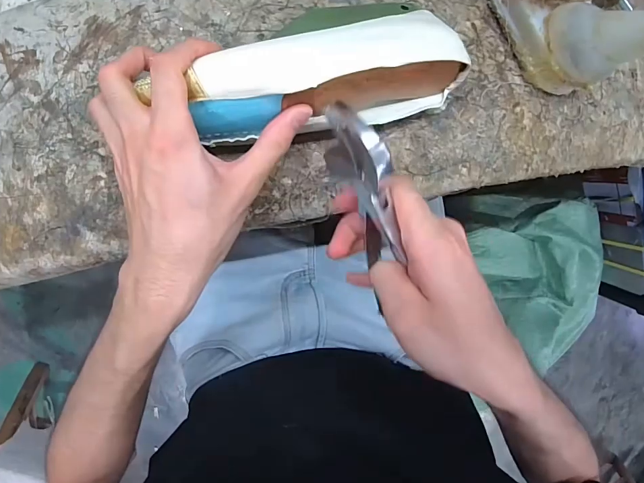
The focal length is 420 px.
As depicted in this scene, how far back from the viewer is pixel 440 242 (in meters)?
0.225

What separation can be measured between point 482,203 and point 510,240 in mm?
100

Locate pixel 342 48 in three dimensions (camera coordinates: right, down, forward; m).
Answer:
(0.014, -0.113, 0.226)

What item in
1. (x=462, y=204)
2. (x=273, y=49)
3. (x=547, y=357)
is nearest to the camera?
(x=273, y=49)

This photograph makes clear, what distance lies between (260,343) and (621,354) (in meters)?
1.639

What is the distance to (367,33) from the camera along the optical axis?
0.232 meters

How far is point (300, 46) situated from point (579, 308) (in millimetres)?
921

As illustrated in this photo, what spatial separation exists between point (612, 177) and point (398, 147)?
1.065 meters

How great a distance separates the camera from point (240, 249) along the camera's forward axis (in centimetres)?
50.7

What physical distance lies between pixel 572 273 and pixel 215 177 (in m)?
0.815

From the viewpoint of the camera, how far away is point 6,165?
27.0 cm

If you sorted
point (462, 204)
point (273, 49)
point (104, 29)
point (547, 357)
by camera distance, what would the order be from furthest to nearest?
point (462, 204)
point (547, 357)
point (104, 29)
point (273, 49)

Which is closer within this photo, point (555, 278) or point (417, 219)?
point (417, 219)

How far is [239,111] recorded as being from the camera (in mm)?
242

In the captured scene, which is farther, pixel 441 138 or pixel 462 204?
pixel 462 204

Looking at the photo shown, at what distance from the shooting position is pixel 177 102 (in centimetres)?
20.9

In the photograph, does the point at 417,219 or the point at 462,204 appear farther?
the point at 462,204

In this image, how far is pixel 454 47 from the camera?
0.256 m

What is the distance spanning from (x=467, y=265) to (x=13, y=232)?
1.139 feet

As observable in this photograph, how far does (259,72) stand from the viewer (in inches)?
8.71

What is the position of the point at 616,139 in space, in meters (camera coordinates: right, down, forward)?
(0.324, -0.107, 0.359)

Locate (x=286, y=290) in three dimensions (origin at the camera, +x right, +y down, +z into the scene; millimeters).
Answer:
(-42, 58, 497)

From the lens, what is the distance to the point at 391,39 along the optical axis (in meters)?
0.235
